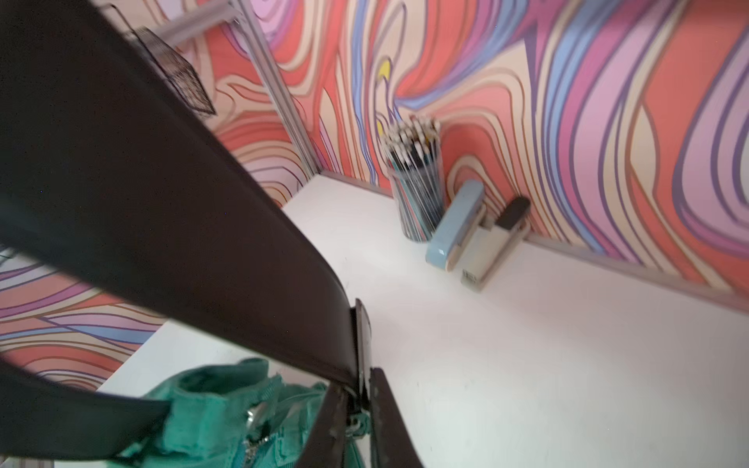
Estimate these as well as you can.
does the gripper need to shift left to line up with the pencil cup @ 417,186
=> No
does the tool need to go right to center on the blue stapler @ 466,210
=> Yes
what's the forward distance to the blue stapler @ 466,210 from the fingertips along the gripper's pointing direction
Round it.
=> Roughly 13 inches.
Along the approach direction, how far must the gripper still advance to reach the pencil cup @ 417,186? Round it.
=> I'd say 13 inches.
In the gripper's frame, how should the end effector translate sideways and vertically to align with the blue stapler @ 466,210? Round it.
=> Move 7 inches to the right and 3 inches down.
